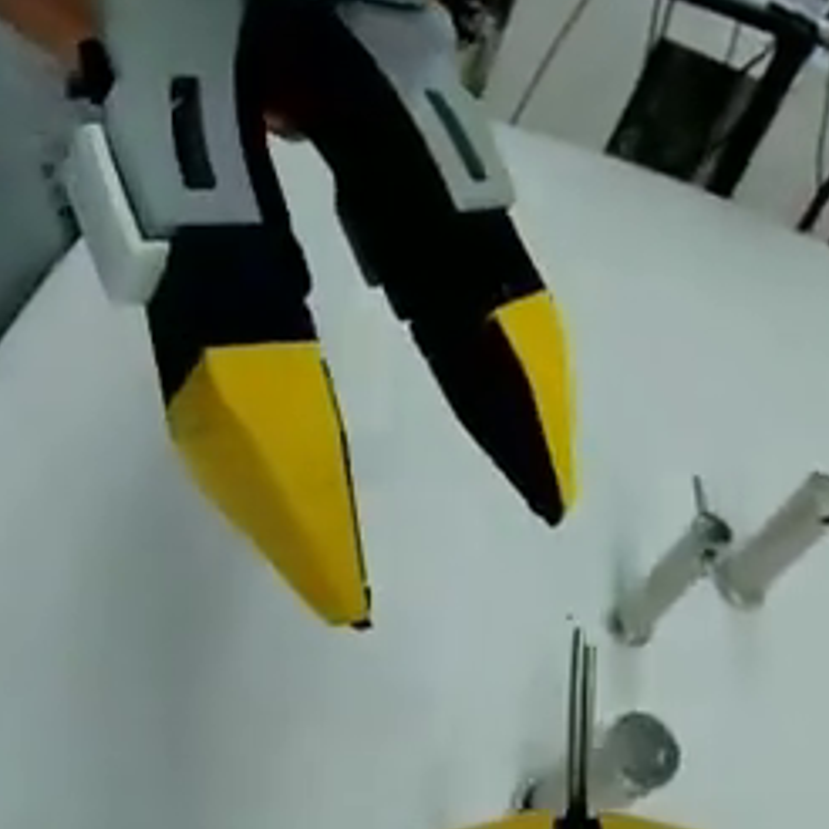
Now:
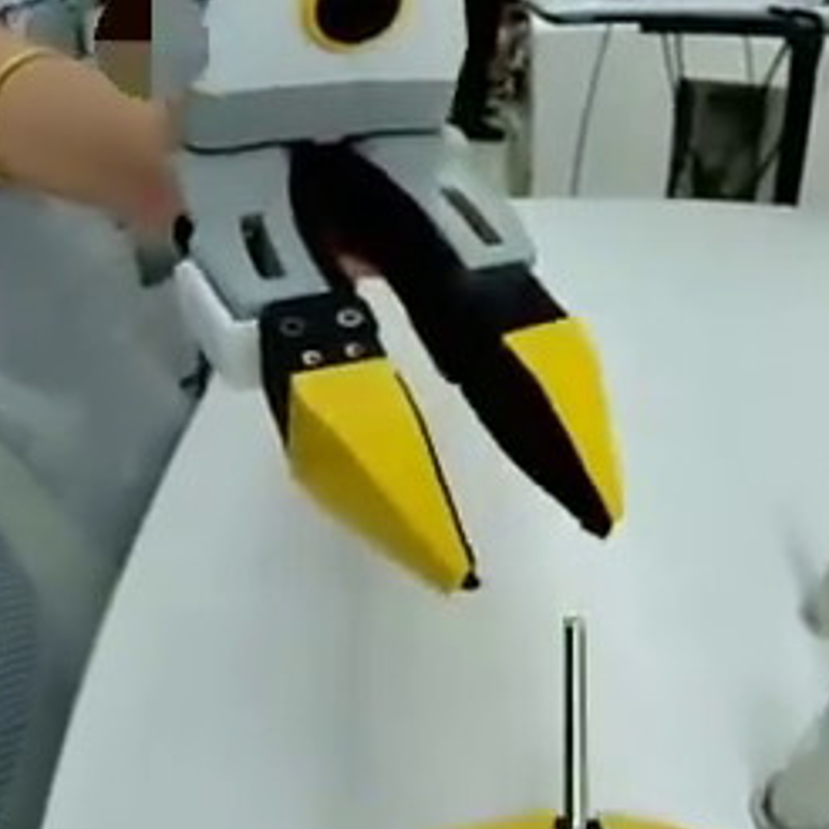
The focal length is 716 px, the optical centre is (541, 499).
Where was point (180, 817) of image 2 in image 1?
out of view
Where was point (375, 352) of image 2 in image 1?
moved
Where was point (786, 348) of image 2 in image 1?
[669, 340]
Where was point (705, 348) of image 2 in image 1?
[588, 318]
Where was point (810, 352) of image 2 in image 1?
[692, 350]
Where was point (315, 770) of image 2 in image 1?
[91, 663]
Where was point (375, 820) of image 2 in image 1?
[139, 728]
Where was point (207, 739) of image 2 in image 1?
out of view
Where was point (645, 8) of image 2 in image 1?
out of view
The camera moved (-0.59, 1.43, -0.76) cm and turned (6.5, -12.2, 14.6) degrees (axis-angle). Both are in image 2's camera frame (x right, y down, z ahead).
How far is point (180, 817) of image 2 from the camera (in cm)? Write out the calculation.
Same point in image 1: out of view, so can't triangulate
Depth ≈ 18.3 cm
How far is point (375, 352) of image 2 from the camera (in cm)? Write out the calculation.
Same point in image 1: it moved, so can't triangulate
Depth ≈ 13.5 cm
